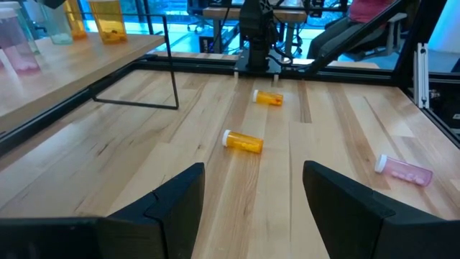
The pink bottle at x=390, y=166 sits 32 centimeters from the camera.
